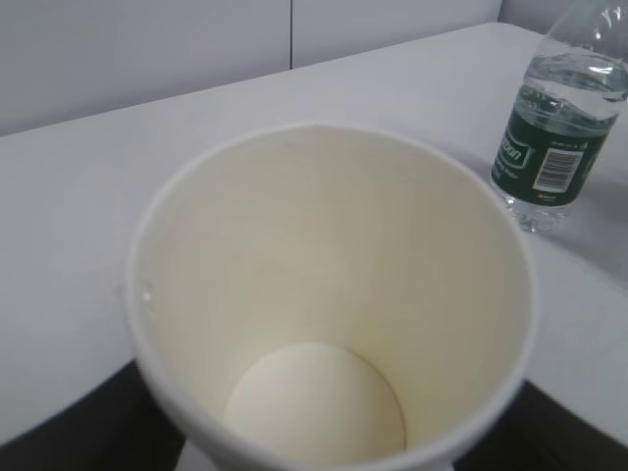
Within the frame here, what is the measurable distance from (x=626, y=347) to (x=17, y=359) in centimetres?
30.5

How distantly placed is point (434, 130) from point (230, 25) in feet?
0.686

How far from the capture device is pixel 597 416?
0.743 ft

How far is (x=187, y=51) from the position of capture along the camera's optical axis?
437mm

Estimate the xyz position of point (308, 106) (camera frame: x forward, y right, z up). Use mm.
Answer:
(441, -5, 103)

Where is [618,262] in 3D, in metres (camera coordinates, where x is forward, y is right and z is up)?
(0.312, 0.195, -0.028)

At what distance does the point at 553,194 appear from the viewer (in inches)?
11.37

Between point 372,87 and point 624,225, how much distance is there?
0.825 ft

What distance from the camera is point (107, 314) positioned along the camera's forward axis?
247mm

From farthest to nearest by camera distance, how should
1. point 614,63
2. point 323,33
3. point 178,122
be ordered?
1. point 323,33
2. point 178,122
3. point 614,63

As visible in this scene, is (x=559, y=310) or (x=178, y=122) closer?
(x=559, y=310)

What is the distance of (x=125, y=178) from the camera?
1.122 ft

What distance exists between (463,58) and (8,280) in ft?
1.645

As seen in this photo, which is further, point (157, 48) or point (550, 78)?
point (157, 48)

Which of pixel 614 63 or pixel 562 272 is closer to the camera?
pixel 614 63

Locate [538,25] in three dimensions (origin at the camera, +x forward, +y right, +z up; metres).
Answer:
(0.668, 0.307, 0.267)

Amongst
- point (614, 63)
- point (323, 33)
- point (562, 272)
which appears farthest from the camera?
point (323, 33)

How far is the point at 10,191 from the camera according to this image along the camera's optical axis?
1.058 ft

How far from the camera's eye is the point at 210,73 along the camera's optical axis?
462 millimetres

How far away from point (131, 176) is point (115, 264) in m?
0.090

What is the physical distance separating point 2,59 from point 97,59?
0.219 feet

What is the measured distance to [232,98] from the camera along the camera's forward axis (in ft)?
1.457

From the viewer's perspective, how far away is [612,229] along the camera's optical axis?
1.113 ft
